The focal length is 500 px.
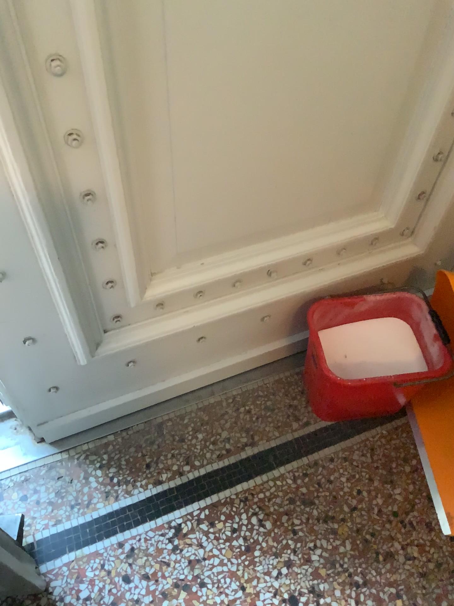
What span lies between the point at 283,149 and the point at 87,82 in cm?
36

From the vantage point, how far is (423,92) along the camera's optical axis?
2.96ft

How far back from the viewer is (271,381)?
1.38 m

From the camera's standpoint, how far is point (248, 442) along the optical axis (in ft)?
4.17

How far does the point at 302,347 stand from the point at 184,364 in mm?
355

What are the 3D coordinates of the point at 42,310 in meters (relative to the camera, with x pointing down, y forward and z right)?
(0.02, 0.92, -0.34)

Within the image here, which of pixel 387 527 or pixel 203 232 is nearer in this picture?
pixel 203 232

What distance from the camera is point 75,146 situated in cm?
71

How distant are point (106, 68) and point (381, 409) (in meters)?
1.01

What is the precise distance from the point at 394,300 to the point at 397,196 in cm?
30

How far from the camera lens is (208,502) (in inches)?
46.5

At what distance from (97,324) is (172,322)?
16 cm

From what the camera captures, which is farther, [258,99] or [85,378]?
[85,378]

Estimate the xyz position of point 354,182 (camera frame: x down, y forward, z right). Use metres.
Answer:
(-0.23, 1.02, 0.26)

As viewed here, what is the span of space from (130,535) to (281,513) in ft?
1.14

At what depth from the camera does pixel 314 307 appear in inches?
48.7

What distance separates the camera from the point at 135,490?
3.91 feet

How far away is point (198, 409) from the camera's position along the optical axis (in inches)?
52.2

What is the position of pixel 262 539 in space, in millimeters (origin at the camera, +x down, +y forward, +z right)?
(547, 1133, 82)

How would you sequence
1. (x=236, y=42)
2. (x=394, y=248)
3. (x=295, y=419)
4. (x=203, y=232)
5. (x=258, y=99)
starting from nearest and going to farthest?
(x=236, y=42)
(x=258, y=99)
(x=203, y=232)
(x=394, y=248)
(x=295, y=419)

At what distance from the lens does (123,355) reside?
113cm

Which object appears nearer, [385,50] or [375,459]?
[385,50]

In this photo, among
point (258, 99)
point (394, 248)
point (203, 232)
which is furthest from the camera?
point (394, 248)
